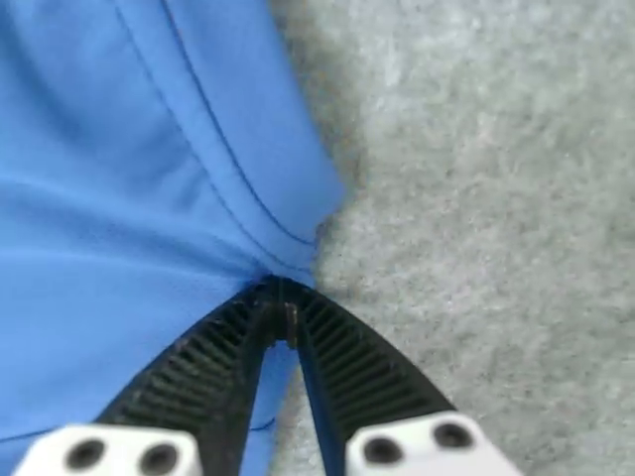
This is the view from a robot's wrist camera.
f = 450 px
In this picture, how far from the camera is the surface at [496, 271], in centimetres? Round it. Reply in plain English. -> Measured from the camera, the surface at [496, 271] is 11 cm away.
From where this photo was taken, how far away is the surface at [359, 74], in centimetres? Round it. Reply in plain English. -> In this image, the depth of the surface at [359, 74] is roughly 9 cm.
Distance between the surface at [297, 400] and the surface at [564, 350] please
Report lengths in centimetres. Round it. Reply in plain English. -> As the crow flies, the surface at [297, 400] to the surface at [564, 350] is 7 cm.
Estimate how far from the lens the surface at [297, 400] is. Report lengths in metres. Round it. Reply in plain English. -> The estimated depth of the surface at [297, 400] from the camera is 0.13 m.
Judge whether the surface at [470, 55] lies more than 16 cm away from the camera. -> no
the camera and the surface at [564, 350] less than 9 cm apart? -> no
